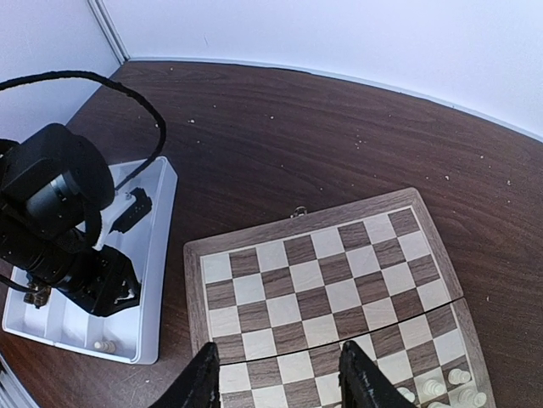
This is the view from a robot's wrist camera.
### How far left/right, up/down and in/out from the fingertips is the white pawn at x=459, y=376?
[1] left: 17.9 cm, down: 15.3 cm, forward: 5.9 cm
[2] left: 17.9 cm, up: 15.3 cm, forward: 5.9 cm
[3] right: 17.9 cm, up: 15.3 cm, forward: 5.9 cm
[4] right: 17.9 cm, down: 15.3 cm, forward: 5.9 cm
[4] right: 17.9 cm, down: 15.3 cm, forward: 5.9 cm

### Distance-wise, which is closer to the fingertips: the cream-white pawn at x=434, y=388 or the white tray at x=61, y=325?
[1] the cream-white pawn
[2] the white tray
[1] the cream-white pawn

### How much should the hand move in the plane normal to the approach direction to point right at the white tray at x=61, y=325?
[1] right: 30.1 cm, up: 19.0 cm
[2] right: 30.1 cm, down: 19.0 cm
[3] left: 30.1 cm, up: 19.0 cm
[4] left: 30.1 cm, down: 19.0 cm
[4] left: 30.1 cm, down: 19.0 cm

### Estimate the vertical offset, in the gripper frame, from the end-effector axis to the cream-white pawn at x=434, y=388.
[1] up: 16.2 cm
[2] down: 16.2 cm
[2] down: 16.2 cm

